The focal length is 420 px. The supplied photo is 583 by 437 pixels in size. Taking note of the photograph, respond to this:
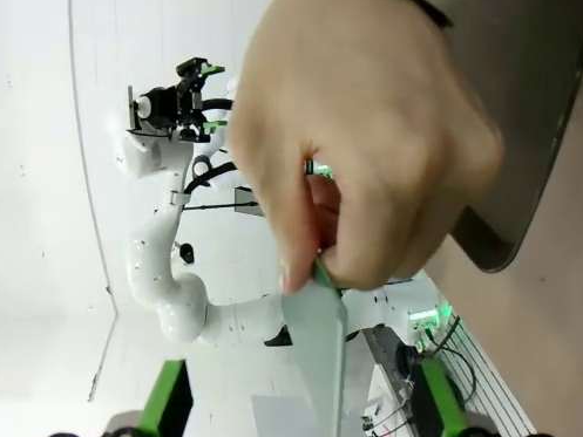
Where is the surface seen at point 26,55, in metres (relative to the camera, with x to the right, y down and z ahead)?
(-1.753, -1.117, 2.270)

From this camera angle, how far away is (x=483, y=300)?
2.076ft

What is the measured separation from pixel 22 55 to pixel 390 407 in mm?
2909

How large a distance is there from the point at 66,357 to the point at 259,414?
6.464ft

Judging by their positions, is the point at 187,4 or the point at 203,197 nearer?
the point at 187,4

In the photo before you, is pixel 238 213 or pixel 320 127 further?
pixel 238 213

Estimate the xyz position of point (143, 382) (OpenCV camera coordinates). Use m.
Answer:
(-0.981, 1.069, 2.512)

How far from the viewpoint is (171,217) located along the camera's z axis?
0.89m

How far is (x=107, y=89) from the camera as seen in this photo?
2.46 meters

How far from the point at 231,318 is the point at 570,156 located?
2.757 ft

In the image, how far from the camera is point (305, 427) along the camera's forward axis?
1307 millimetres

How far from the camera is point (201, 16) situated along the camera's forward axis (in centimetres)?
239.0

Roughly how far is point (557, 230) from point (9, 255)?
3.43m

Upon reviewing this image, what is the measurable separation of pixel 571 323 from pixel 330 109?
1.553 ft

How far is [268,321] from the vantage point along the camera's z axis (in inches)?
41.02

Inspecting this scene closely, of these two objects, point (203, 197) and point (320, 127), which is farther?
point (203, 197)

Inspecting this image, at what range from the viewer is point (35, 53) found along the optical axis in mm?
2279

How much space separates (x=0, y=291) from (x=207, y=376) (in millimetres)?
1898

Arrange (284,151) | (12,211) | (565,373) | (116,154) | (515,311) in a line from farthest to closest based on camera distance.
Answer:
(12,211)
(116,154)
(515,311)
(565,373)
(284,151)

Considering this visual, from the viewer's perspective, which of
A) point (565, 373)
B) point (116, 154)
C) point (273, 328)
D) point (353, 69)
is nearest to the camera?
point (353, 69)

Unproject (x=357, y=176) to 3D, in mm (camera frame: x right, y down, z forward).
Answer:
(19, -12, 122)

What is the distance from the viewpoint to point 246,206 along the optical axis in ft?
9.10

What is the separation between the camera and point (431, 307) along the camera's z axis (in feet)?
3.40
